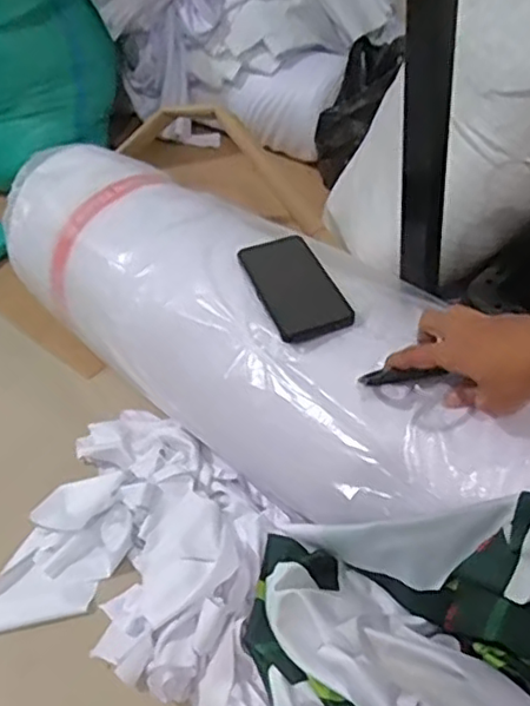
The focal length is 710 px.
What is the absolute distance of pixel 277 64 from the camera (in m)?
1.28

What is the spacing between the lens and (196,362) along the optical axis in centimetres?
76.5

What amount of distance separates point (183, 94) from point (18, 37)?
302mm

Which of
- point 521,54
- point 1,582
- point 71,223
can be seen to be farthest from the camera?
point 71,223

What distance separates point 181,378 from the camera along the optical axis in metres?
0.78

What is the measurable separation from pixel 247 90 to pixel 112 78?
0.870ft

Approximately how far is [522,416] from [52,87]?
3.586 feet

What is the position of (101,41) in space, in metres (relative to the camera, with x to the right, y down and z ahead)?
(-0.295, -0.563, 1.338)

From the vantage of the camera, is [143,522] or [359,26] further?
[359,26]

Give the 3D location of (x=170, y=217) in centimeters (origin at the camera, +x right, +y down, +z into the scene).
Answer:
(-11.0, -15.7, 84.3)

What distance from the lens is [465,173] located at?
0.77m

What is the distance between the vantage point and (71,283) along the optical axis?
2.987ft

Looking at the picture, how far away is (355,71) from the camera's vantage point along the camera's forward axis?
1.22 metres

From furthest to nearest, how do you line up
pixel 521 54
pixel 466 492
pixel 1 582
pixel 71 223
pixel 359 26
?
pixel 359 26 > pixel 71 223 > pixel 1 582 > pixel 521 54 > pixel 466 492

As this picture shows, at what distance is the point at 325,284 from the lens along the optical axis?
0.74 metres

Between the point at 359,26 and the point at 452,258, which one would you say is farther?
the point at 359,26

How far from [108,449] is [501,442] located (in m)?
0.48

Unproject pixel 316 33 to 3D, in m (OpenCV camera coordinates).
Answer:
(0.096, -0.587, 1.340)

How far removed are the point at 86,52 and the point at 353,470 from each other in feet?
3.39

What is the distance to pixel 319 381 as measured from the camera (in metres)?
0.67

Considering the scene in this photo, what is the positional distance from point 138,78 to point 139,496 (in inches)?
38.67

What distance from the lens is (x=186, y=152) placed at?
1.45 metres
